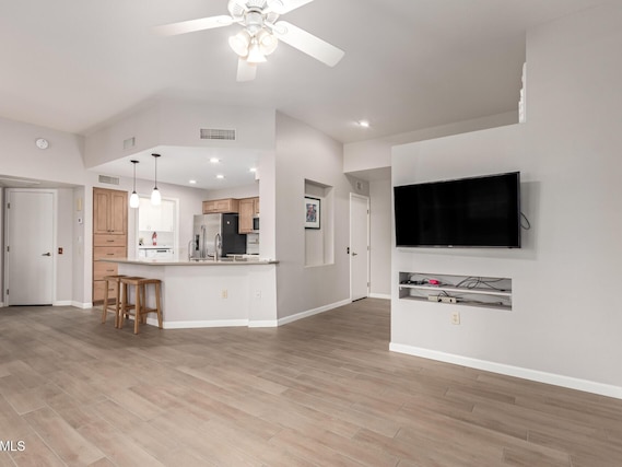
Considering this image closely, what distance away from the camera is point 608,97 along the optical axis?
2741mm

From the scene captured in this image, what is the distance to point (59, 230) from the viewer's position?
240 inches

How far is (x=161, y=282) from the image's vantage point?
4.54 meters

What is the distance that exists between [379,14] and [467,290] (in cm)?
261

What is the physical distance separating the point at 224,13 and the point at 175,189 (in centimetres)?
557

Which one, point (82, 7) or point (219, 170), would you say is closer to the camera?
point (82, 7)

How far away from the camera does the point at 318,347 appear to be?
3.79m

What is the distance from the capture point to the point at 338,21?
2827mm

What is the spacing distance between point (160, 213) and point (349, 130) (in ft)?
16.5

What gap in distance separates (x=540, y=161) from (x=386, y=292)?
14.7ft

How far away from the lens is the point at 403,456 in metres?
1.89

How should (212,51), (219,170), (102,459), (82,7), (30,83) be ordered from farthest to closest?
(219,170) → (30,83) → (212,51) → (82,7) → (102,459)

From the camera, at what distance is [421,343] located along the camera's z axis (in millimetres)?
3543

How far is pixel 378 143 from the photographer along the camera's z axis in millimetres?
5939

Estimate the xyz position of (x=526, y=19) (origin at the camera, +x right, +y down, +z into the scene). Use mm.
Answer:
(1818, -1814, 2894)

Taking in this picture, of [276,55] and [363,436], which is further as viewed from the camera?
[276,55]

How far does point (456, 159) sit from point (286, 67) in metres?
1.99

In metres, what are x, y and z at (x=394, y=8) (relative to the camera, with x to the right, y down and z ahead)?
(0.66, -1.80, 2.69)

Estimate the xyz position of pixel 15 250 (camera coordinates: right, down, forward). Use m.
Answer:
(-5.44, 0.32, 5.89)

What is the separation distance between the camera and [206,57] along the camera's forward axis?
329 cm

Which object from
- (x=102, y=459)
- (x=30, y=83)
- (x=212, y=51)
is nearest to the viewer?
(x=102, y=459)

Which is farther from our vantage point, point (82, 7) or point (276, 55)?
point (276, 55)

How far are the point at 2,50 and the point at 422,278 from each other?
488 centimetres
